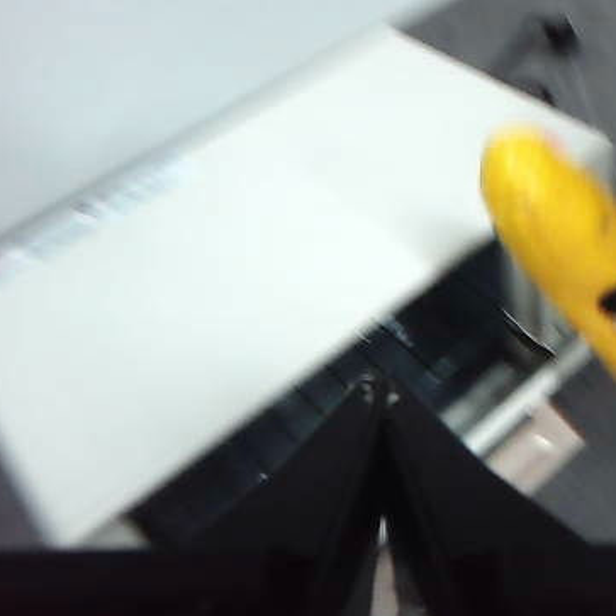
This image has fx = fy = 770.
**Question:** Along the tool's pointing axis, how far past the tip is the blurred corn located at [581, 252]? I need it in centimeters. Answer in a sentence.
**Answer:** Only counting the approach direction, the blurred corn located at [581, 252] is forward of the fingertip plane by 16.3 cm.

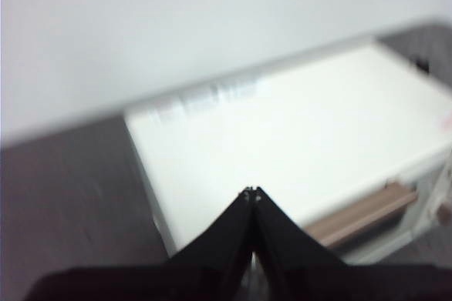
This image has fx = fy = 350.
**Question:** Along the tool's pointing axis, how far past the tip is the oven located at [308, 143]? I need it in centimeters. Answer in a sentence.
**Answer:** Only counting the approach direction, the oven located at [308, 143] is forward of the fingertip plane by 22.4 cm.

